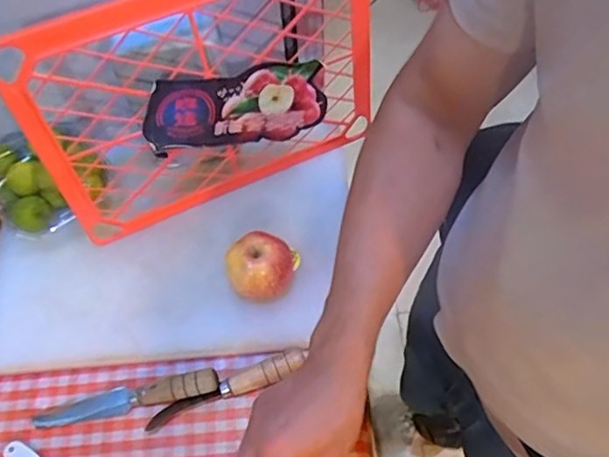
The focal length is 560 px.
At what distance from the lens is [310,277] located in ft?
2.127

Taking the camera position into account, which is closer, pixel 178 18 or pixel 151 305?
pixel 178 18

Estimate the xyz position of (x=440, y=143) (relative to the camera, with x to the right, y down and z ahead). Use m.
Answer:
(0.107, -0.067, 0.447)

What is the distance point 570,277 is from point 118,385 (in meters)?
0.483

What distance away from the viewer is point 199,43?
55.0cm

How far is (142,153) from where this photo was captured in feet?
1.994

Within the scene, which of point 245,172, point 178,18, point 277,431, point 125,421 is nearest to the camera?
point 277,431

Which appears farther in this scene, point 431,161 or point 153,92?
point 153,92

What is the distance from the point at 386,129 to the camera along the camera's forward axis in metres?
0.449

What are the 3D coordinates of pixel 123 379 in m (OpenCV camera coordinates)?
(-0.201, 0.167, 0.618)

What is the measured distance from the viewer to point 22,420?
1.986 feet

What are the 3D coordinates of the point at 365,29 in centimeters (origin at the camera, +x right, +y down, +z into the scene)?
(6.7, -22.0, 62.4)

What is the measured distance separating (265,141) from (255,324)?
0.702 feet

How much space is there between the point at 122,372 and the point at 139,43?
35.4 cm

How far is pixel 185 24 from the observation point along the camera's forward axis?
0.558 m

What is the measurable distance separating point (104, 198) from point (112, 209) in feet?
0.058

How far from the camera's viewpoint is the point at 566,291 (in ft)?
1.070

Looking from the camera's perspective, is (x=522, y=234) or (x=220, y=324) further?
(x=220, y=324)

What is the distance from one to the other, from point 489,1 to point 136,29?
0.339 meters

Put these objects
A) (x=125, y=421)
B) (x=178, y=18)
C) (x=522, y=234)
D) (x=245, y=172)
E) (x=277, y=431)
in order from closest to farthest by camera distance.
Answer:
(x=522, y=234), (x=277, y=431), (x=178, y=18), (x=125, y=421), (x=245, y=172)

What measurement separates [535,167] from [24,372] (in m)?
0.572

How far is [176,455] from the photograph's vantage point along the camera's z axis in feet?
1.895

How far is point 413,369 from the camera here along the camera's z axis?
2.772 ft
